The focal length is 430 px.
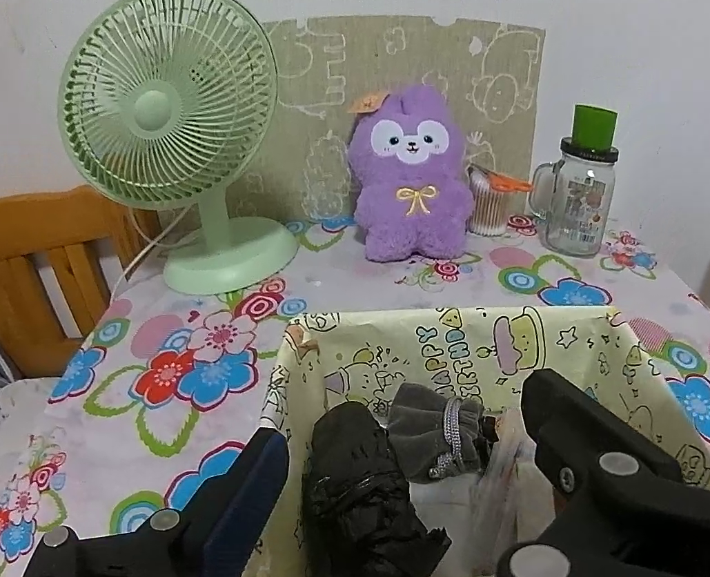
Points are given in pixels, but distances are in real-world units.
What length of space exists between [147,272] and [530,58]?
22.90 inches

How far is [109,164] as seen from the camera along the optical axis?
33.9 cm

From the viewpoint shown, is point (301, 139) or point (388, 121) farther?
point (301, 139)

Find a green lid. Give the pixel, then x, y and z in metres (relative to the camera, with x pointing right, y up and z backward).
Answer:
(595,130), at (0.263, 0.188, -0.403)

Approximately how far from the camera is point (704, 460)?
12.4 cm

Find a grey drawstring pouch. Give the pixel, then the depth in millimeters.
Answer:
(442, 431), 204 millimeters

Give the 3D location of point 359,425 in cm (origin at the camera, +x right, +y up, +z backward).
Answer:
(0.1, -6.9, -20.9)

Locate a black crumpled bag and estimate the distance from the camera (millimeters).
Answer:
[359,500], 168 millimeters

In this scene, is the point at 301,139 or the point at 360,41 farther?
the point at 301,139

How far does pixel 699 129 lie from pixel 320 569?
0.787m

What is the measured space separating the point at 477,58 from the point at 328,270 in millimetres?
341

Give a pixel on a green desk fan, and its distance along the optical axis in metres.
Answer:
[173,134], 0.330 metres

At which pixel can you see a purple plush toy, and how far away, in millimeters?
[411,183], 458 millimeters

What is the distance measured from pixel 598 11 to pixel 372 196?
1.396 ft

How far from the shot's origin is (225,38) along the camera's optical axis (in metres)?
0.304

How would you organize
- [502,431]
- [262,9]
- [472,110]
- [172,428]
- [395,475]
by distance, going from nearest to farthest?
[395,475], [502,431], [172,428], [262,9], [472,110]

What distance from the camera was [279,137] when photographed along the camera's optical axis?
0.552 m

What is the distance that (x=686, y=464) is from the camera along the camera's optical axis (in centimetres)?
13.4

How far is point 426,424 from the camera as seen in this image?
211 millimetres

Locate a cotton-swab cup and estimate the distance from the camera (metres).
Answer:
(489, 203), 0.512 metres

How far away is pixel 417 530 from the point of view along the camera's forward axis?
156mm

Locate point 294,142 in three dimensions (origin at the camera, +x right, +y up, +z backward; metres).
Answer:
(-0.088, 0.199, -0.557)

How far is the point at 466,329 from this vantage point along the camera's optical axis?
229mm
